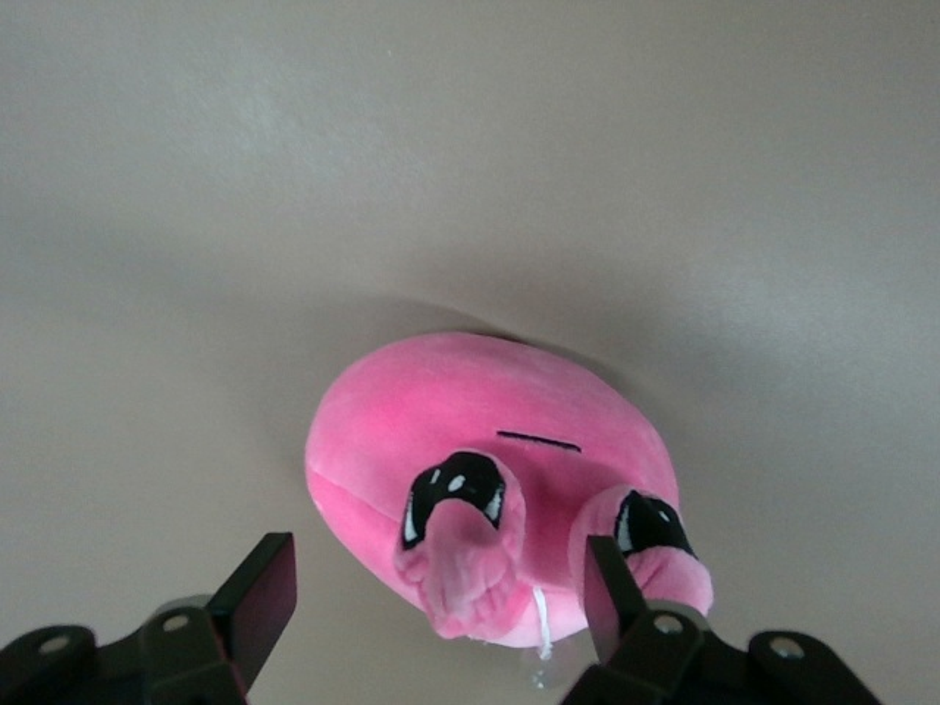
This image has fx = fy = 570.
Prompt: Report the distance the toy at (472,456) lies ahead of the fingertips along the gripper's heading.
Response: 41 mm

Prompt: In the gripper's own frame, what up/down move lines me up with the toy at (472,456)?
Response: 24 mm up

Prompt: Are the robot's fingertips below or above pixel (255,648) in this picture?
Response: above

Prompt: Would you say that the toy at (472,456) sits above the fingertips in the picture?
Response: yes

